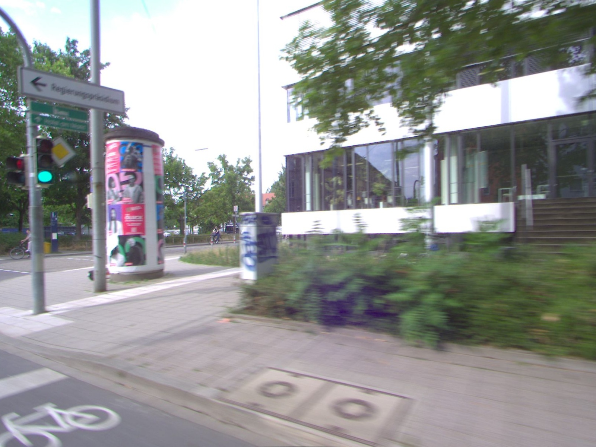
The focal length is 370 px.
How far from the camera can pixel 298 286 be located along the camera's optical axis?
4987 mm

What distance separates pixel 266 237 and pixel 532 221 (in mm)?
7641

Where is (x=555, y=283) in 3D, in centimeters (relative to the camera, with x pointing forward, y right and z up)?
(422, 297, -67)

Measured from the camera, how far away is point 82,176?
28249 mm

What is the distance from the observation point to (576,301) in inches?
160

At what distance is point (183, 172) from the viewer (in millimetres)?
40672

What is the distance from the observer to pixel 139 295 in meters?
8.02

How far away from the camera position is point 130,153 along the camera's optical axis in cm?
1013

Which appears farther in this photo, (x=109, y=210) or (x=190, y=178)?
(x=190, y=178)

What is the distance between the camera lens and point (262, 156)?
16741 millimetres

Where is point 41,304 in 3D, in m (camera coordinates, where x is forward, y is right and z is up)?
(6.75, -4.76, -1.45)

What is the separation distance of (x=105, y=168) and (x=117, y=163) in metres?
1.35

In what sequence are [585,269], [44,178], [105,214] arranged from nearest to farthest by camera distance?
[585,269] → [44,178] → [105,214]

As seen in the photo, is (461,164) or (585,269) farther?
(461,164)

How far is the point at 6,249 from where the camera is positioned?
2390 cm

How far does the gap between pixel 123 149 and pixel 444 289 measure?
9.17 metres

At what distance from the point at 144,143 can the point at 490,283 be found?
9.25m

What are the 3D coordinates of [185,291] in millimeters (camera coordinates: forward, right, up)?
(8218, -2542, -1476)

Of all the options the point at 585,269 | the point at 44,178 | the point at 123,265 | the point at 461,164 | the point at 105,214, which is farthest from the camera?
the point at 461,164

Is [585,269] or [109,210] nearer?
[585,269]

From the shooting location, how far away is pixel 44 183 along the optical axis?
6.65 meters

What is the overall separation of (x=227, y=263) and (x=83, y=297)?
583 centimetres

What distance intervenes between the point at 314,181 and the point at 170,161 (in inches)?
905
